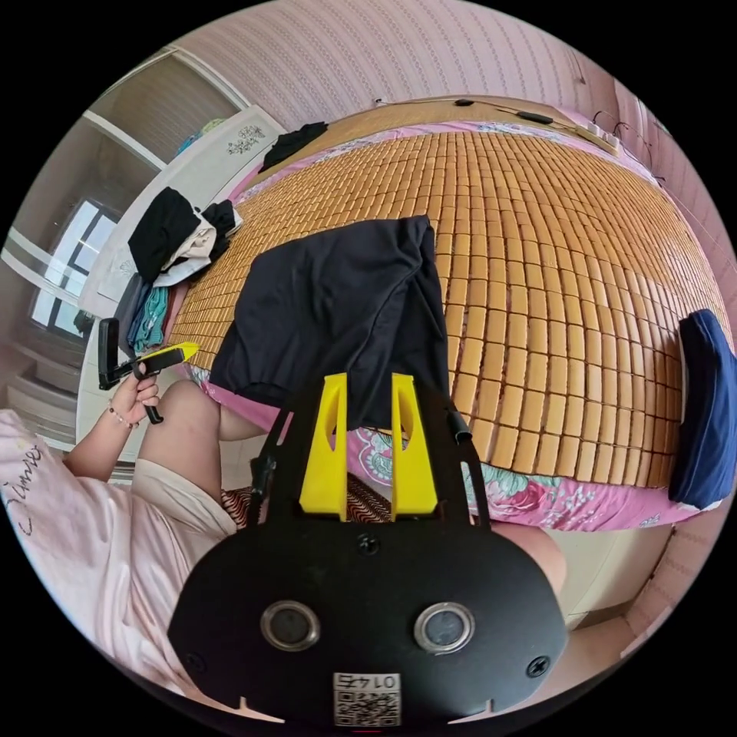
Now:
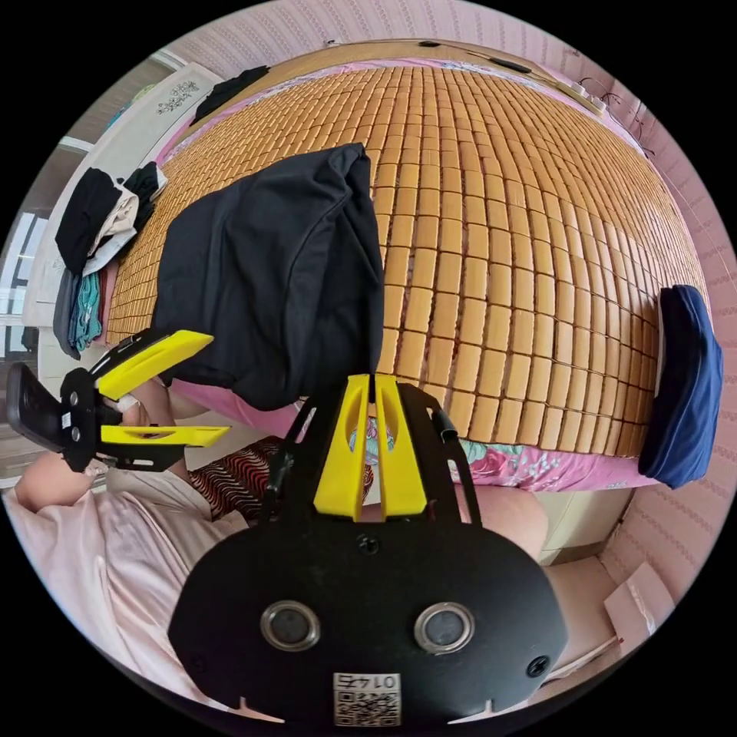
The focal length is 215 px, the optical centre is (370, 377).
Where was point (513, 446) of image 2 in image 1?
[551, 478]
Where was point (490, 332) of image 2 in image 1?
[530, 376]
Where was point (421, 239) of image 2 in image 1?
[473, 299]
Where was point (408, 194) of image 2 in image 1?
[462, 260]
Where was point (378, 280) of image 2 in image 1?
[441, 334]
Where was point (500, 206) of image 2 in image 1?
[536, 268]
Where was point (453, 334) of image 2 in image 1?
[500, 377]
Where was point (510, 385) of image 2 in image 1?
[548, 422]
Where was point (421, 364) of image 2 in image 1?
[473, 402]
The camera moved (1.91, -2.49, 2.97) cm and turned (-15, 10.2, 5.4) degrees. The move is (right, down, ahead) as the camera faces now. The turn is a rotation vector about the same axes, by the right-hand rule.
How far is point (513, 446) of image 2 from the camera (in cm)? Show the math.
In image 1: (551, 478)
Lens distortion: too large to triangulate
Depth by eye ≈ 15.8 cm
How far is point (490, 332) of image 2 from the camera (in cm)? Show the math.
In image 1: (530, 376)
Lens distortion: too large to triangulate
Depth by eye ≈ 15.7 cm
